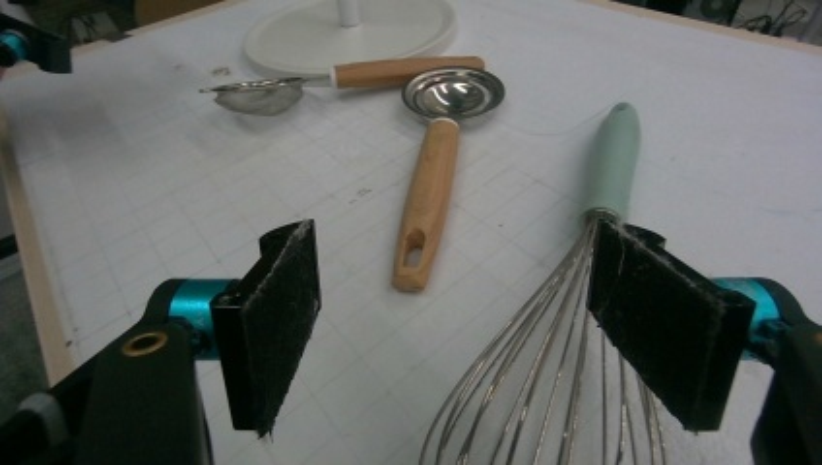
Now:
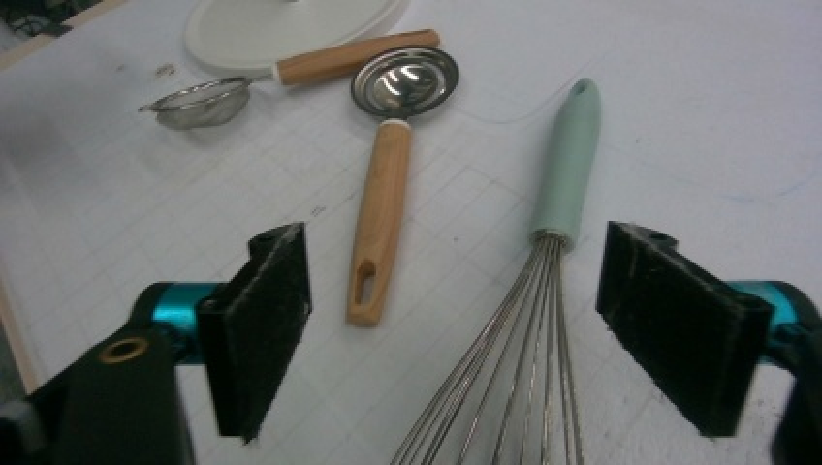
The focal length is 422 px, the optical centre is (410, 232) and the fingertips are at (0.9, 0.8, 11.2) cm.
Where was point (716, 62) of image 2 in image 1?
[740, 104]
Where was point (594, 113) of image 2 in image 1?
[635, 127]
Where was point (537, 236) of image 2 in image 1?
[587, 218]
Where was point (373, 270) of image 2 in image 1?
[421, 239]
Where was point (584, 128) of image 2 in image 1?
[628, 136]
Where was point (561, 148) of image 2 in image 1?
[606, 150]
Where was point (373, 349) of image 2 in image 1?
[416, 314]
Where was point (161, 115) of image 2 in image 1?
[221, 95]
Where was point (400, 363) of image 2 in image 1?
[444, 328]
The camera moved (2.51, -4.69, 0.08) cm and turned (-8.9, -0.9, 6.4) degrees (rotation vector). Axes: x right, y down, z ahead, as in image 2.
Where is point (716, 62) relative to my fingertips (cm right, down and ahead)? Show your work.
Same point in image 1: (740, 104)
Lens distortion: small
With the camera's turn undone = (740, 104) rotated by (8.9, 0.9, -6.4) degrees = (753, -15)
Parallax in y = -15 - 62 = -77 px
Pixels from centre = -15 - 232 = -247 px
Depth = (focal length × move down - pixels from centre × move ahead) / parallax = (422 × (-4.69) - (-247) × 0.08) / (-77) = (-1979.18 - (-19.76)) / (-77) = -1959.42 / (-77) = 25.4 cm
Right of the camera ≈ 18.6 cm
Down from the camera ≈ -10.4 cm
Offset = (right, down, depth) - fingertips = (18.6, -10.4, 25.4) - (0.9, 0.8, 11.2) = (17.7, -11.2, 14.2) cm
Between the fingers? no
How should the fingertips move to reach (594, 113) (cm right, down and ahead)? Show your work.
Same point in image 1: (635, 127)
Lens distortion: small
With the camera's turn undone = (635, 127) rotated by (8.9, 0.9, -6.4) degrees = (639, 26)
Parallax in y = 26 - 113 = -87 px
Pixels from centre = 26 - 232 = -206 px
Depth = (focal length × move down - pixels from centre × move ahead) / parallax = (422 × (-4.69) - (-206) × 0.08) / (-87) = (-1979.18 - (-16.48)) / (-87) = -1962.7 / (-87) = 22.6 cm
Right of the camera = (x - centre x) × depth / focal length = (594 - 410) × 22.6 / 422 = 9.9 cm
Down from the camera = (y - centre y) × depth / focal length = (113 - 232) × 22.6 / 422 = -6.4 cm
Offset = (right, down, depth) - fingertips = (9.9, -6.4, 22.6) - (0.9, 0.8, 11.2) = (9.0, -7.2, 11.4) cm
Between the fingers? no
